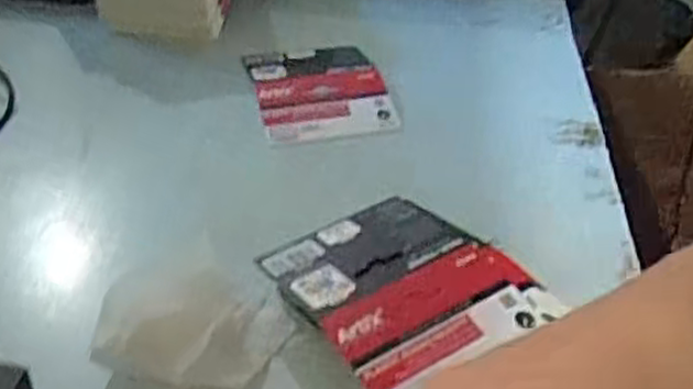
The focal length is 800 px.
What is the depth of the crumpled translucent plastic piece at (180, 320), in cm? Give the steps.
Opposite edges: (104, 297), (285, 342)
Actual span ~ 9.9 cm
Apparent span = sqrt((285 - 104)**2 + (342 - 297)**2) = 187 px
Distance = focal length * actual span / apparent span = 800 * 9.9 / 187 = 42.4 cm
